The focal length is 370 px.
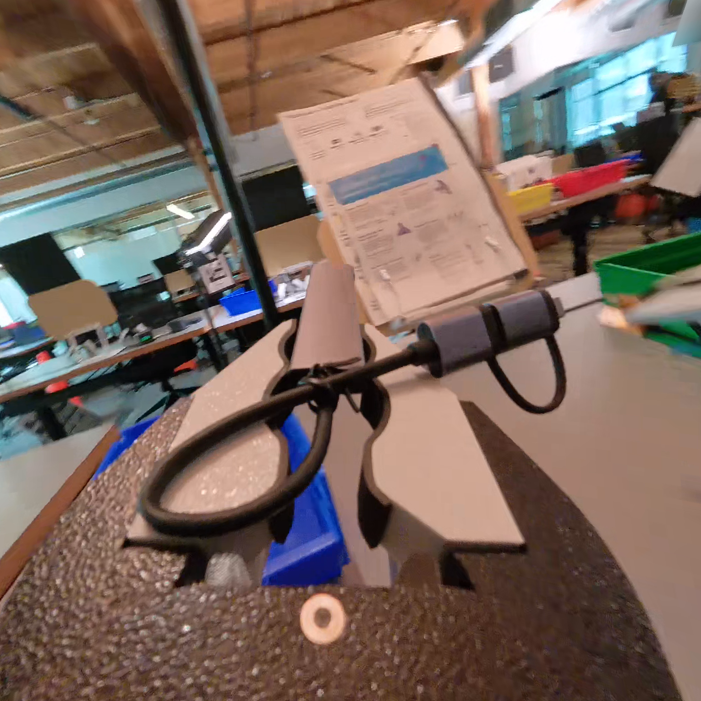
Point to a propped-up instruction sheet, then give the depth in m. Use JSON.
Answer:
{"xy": [400, 202], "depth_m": 0.652}

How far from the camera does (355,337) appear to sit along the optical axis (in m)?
0.118

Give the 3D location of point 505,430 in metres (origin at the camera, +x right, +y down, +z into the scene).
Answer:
(0.177, 0.095, 0.438)

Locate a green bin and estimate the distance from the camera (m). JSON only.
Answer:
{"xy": [671, 259], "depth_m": 0.620}

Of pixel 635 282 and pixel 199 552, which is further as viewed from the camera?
pixel 635 282

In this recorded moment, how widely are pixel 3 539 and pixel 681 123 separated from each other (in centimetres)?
456.1

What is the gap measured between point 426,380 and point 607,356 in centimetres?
54.9

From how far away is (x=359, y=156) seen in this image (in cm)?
66.9

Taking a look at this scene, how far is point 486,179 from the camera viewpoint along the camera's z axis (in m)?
0.683

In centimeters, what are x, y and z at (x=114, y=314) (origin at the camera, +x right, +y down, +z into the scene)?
(-117.1, -17.5, 175.2)

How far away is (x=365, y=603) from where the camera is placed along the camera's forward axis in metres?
0.050

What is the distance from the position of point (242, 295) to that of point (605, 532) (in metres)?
1.863

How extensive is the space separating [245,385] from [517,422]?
0.418m

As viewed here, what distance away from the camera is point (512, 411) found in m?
0.471

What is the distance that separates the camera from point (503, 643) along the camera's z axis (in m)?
0.048

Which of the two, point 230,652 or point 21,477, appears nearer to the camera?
point 230,652

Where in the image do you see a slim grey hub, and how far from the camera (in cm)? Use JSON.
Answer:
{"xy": [326, 307], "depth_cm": 13.4}

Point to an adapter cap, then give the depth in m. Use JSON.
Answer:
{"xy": [490, 336], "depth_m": 0.111}

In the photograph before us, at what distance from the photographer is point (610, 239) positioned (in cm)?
434.7

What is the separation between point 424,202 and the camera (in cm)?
65.8

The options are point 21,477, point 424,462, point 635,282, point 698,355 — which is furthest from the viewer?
point 21,477
